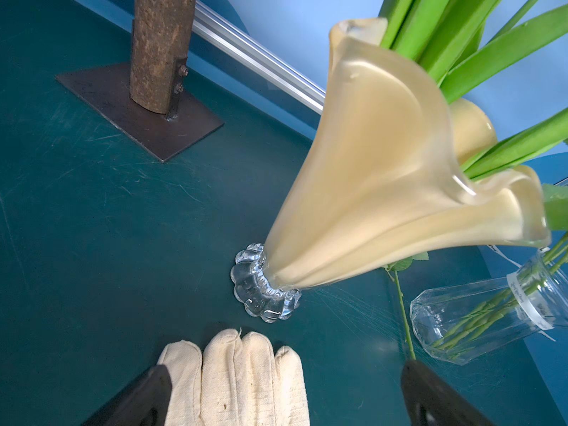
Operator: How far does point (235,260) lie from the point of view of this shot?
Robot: Approximately 26.5 centimeters.
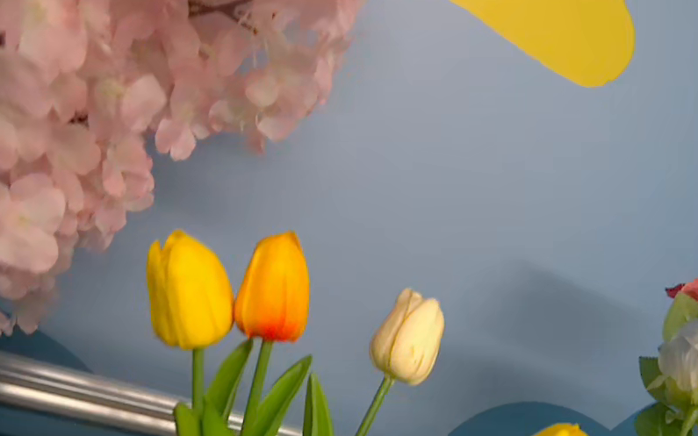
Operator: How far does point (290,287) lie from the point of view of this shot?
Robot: Approximately 24.6 centimeters.
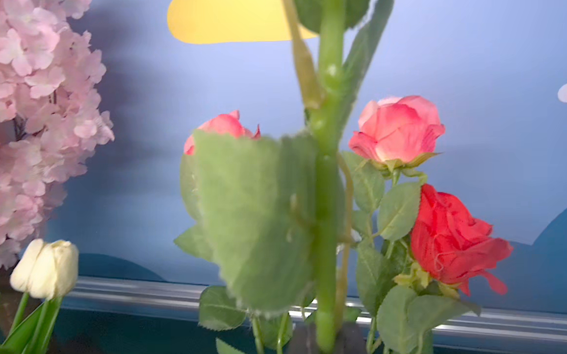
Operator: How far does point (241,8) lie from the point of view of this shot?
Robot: Approximately 46.4 centimeters.
